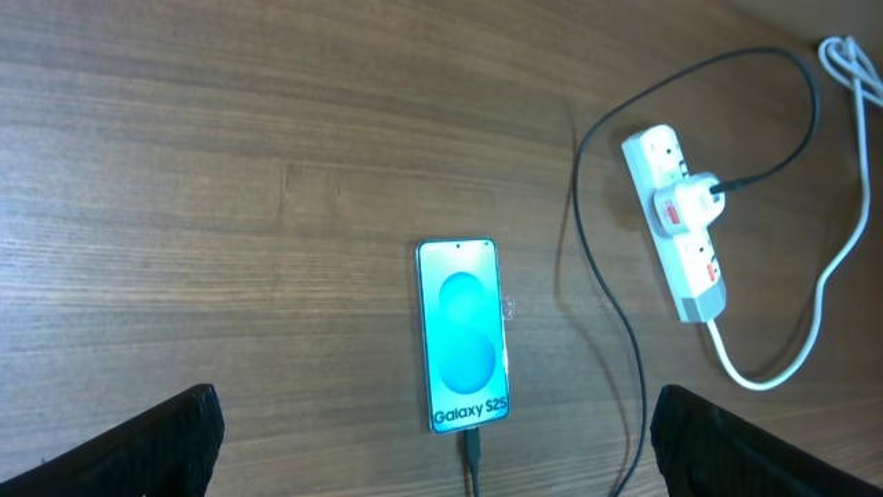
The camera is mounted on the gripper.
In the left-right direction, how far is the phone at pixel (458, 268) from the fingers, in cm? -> 1.2 centimeters to the right.
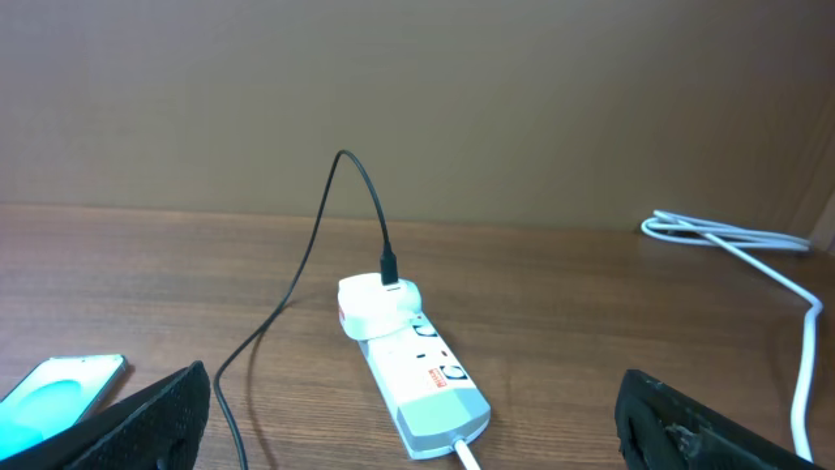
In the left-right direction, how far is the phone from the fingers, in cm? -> 26.3 centimeters to the left.
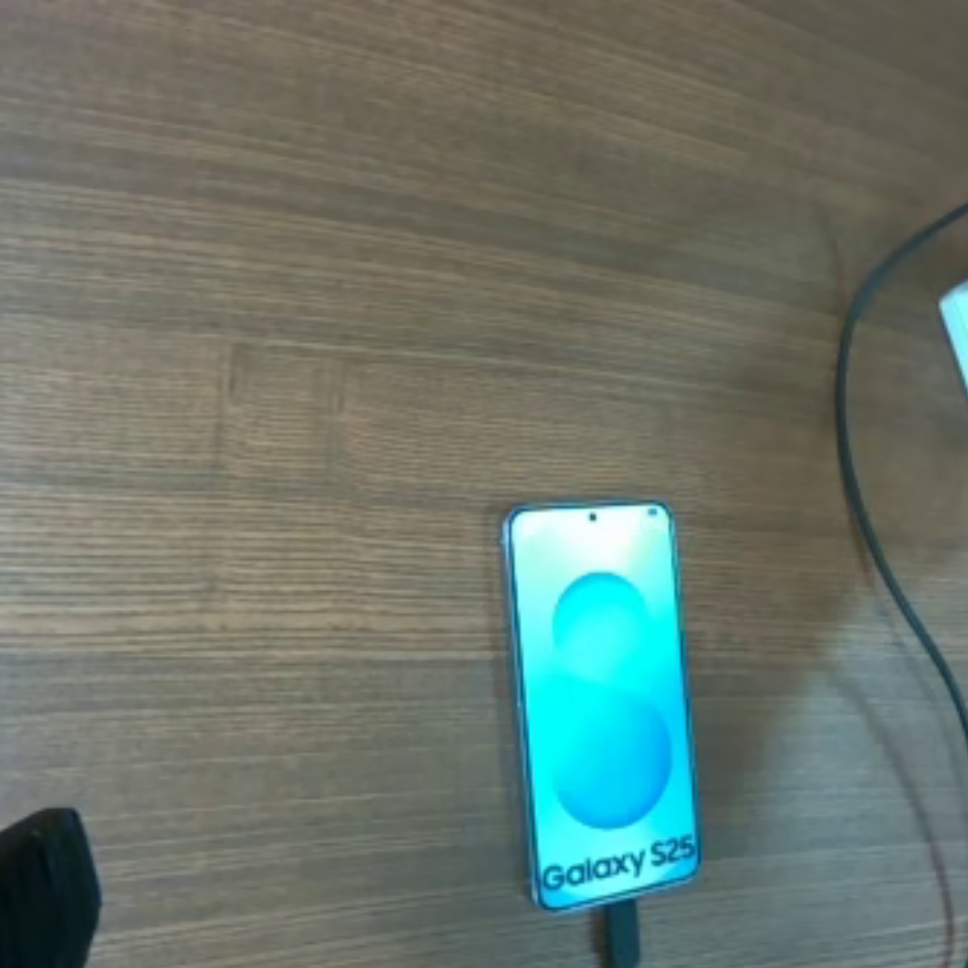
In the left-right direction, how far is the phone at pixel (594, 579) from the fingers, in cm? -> 1.2 centimeters to the right.
